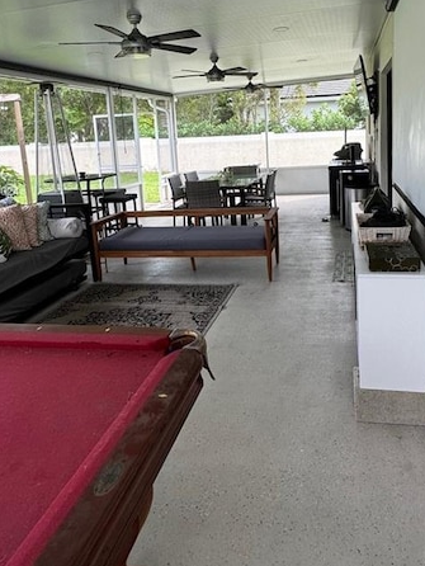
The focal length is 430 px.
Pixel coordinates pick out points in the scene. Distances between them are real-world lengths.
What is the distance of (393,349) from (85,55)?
209 inches

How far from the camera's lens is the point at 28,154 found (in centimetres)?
699

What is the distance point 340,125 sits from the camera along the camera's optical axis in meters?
9.50

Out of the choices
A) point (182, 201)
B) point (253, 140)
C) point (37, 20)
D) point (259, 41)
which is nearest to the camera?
point (37, 20)

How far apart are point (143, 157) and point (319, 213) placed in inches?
174

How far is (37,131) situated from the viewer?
6.00 metres

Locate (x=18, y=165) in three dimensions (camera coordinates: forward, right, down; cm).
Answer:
(686, -301, -193)

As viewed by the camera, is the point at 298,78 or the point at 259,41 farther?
the point at 298,78

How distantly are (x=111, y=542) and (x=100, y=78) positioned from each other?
7907 mm

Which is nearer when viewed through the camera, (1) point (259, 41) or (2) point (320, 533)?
(2) point (320, 533)

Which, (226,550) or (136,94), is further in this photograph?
(136,94)

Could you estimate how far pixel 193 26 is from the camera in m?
4.17

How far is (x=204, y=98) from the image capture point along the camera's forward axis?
10241 millimetres

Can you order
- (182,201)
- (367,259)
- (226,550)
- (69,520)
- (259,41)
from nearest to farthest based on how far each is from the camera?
(69,520), (226,550), (367,259), (259,41), (182,201)

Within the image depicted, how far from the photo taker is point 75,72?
22.1 ft

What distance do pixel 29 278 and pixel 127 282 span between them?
41.3 inches

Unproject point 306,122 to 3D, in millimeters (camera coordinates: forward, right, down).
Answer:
(9528, 2261, -3896)

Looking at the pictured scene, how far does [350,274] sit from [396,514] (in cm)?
277

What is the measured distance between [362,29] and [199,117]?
6422 mm

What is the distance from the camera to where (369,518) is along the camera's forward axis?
70.8 inches

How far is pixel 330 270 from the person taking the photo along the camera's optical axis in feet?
14.8

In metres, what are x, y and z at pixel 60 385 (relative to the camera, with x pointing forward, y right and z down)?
(1.47, -0.45, 0.28)

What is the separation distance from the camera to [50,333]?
1720 mm
